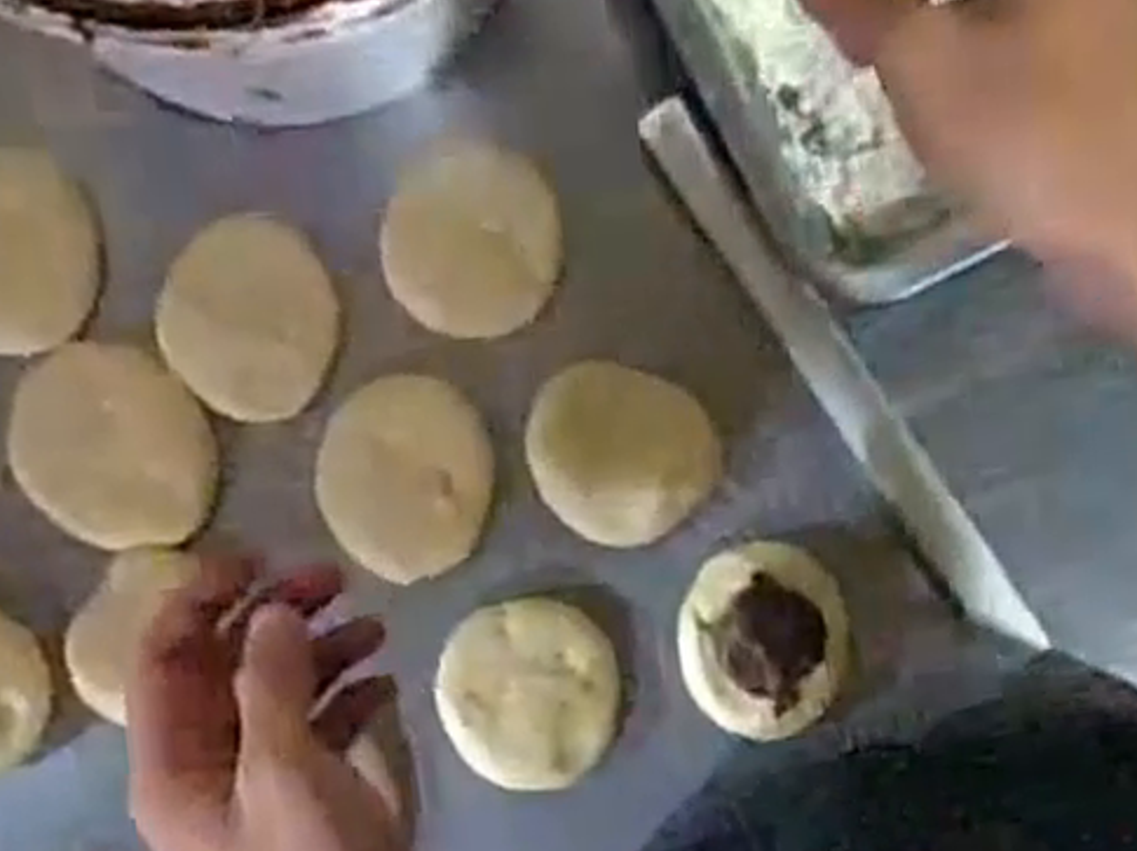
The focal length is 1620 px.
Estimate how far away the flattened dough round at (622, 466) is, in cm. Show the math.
Opposite edges: (524, 452), (724, 452)
Actual size: about 7.6 cm
Size in the image = 724 - 524 = 200 px
Depth = focal length * actual size / size in the image = 1620 * 7.6 / 200 = 61.6 cm
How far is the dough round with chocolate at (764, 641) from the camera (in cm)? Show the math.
Opposite edges: (765, 539), (765, 744)
Actual size: about 7.9 cm
Size in the image = 744 - 539 = 205 px
Depth = focal length * actual size / size in the image = 1620 * 7.9 / 205 = 62.4 cm
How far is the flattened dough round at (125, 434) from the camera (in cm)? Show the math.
Opposite edges: (6, 446), (219, 446)
Actual size: about 8.0 cm
Size in the image = 219 - 6 = 213 px
Depth = focal length * actual size / size in the image = 1620 * 8.0 / 213 = 60.8 cm
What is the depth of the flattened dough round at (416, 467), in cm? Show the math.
Opposite edges: (407, 372), (407, 586)
Actual size: about 8.1 cm
Size in the image = 586 - 372 = 214 px
Depth = focal length * actual size / size in the image = 1620 * 8.1 / 214 = 61.3 cm
